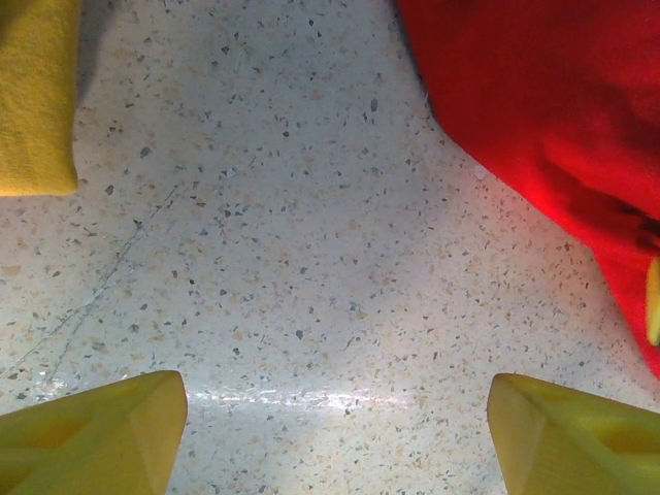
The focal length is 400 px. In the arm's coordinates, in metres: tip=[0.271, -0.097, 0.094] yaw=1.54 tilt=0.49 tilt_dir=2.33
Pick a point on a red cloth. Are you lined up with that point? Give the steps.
Red cloth: pixel (543, 87)
Where the gripper would land: (267, 303)
Gap right in the image ≈ 0.106 m
Gap up in the image ≈ 0.089 m
Image right, in the arm's axes = (cos(yaw), sin(yaw)) = (cos(1.54), sin(1.54)) = (0.031, 1.000)
Image up, in the arm's axes = (-sin(yaw), cos(yaw)) = (-1.000, 0.031)
Move = gap right * image right + gap up * image up = 0.106 * (0.031, 1.000) + 0.089 * (-1.000, 0.031) = (-0.086, 0.109) m
Target = tip + move = (0.271, -0.097) + (-0.086, 0.109) = (0.185, 0.012) m
Length of the move = sqrt((-0.086)^2 + 0.109^2) = 0.139 m
Lined up (within 0.02 m)? 0.139 >= 0.02, so no
